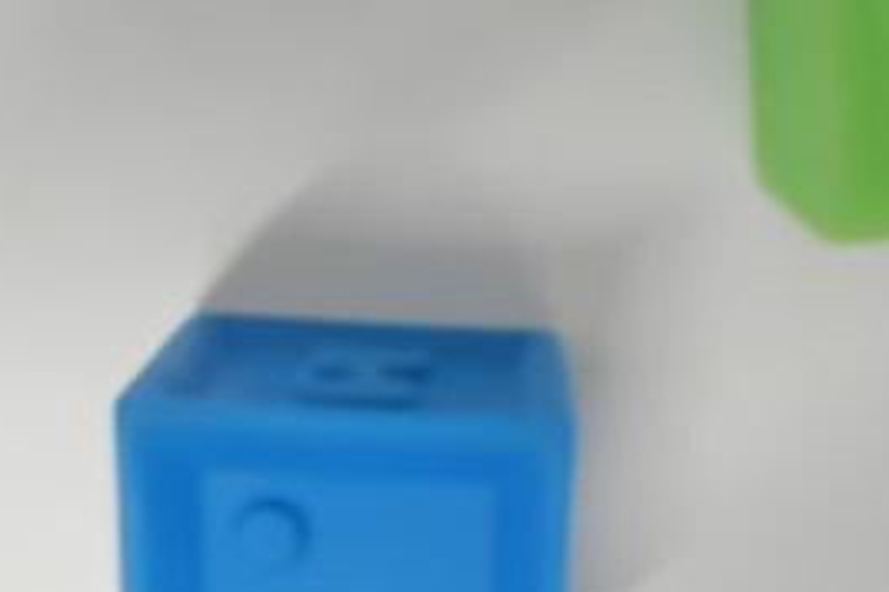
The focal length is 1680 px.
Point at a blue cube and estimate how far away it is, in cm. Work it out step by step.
Location: (344, 490)
Endpoints: (124, 563), (563, 583)
Size in the image = √((563 − 124)² + (583 − 563)²) = 439 px
Actual size ≈ 5.2 cm
Distance = focal length × actual size ÷ size in the image = 1680 × 5.2 ÷ 439 = 19.9 cm
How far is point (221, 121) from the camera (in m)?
0.237
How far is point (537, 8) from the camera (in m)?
0.232
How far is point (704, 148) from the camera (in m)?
0.237
